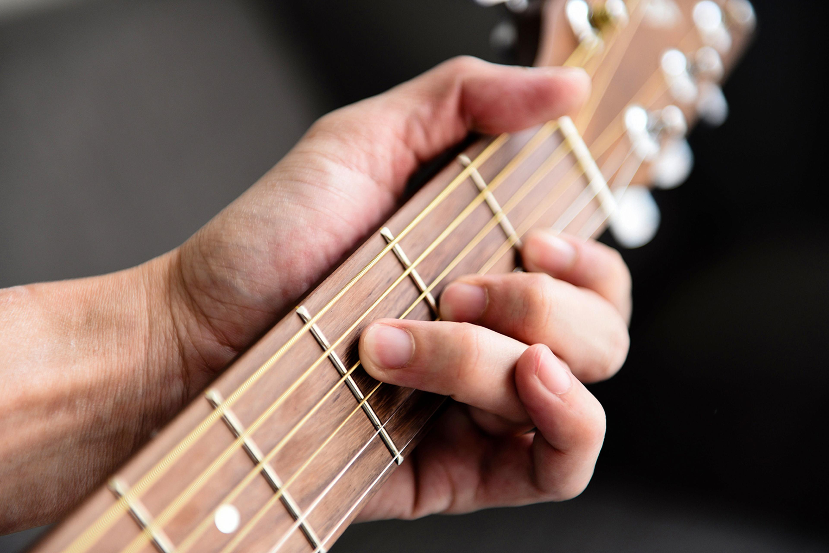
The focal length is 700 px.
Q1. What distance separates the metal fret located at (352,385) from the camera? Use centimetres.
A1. Around 15.6 centimetres

